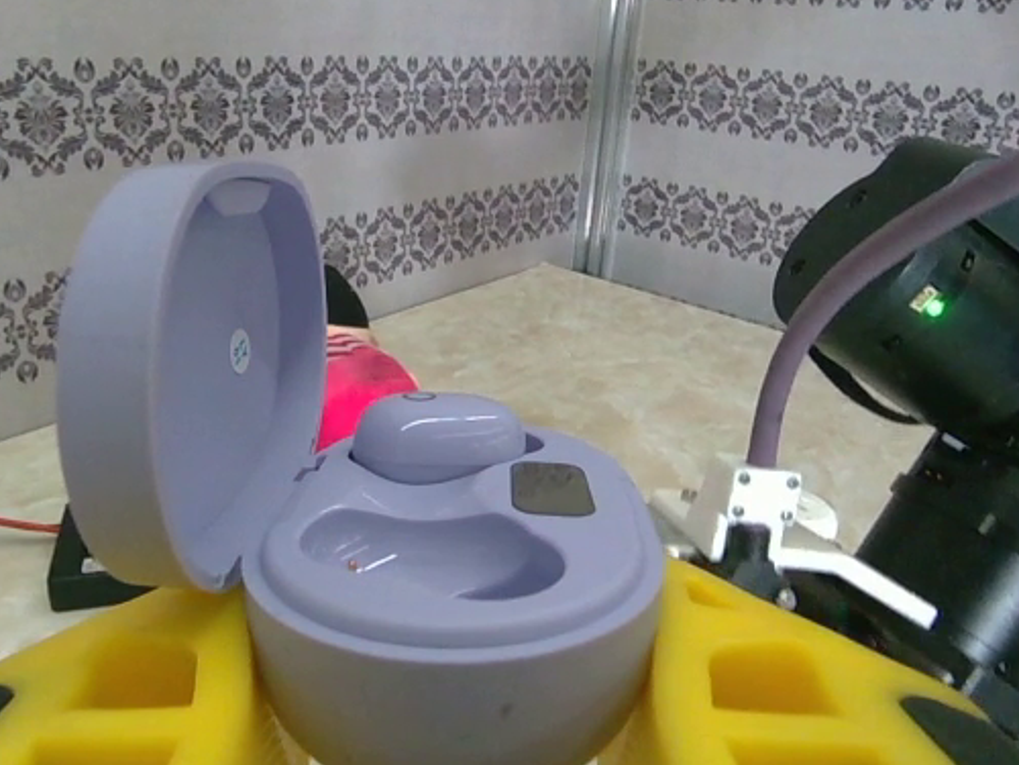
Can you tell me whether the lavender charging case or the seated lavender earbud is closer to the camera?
lavender charging case
